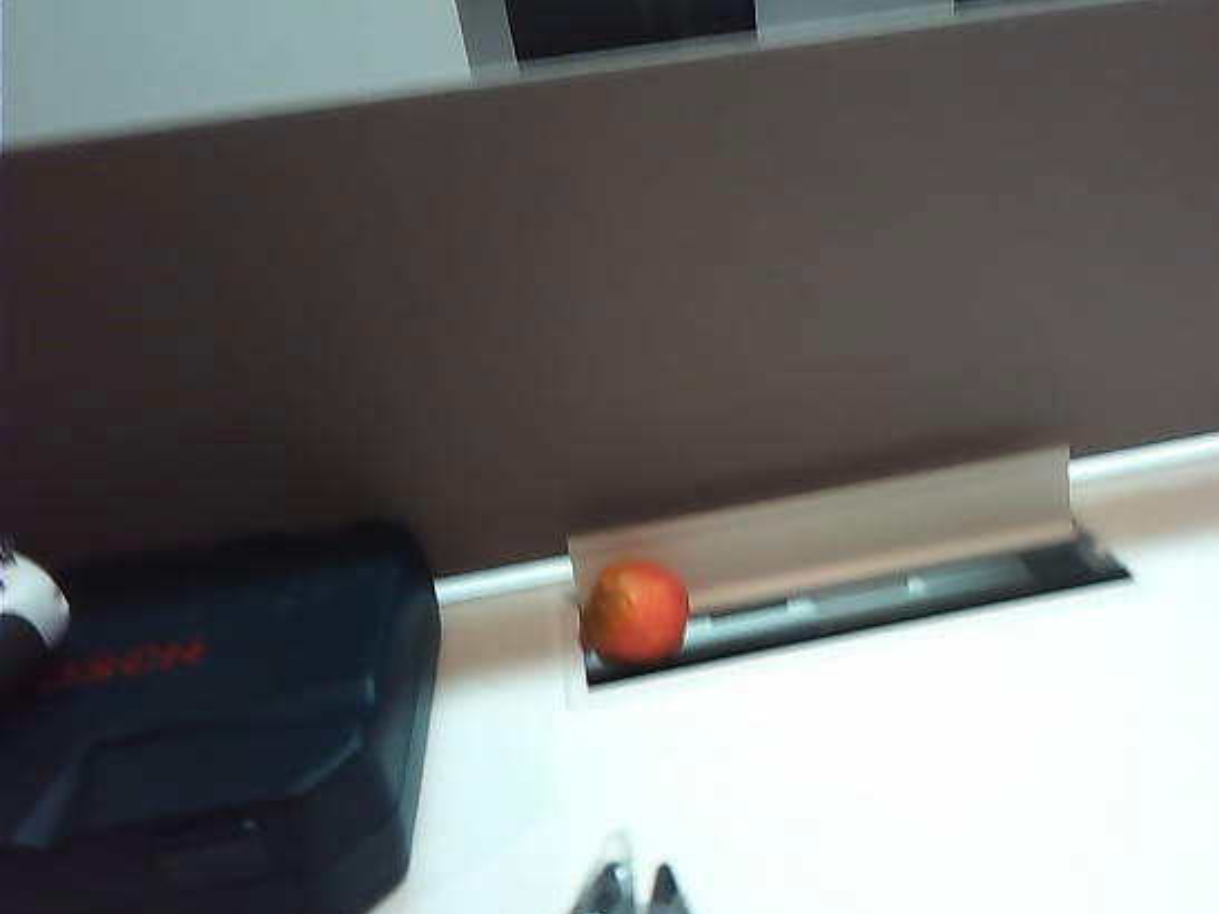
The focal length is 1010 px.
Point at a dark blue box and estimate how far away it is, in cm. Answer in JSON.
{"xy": [203, 743], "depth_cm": 48.7}
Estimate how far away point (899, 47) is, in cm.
61.1
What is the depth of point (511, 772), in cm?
58.0
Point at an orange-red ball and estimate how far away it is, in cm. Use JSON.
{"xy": [636, 609], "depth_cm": 64.4}
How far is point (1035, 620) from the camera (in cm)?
65.3
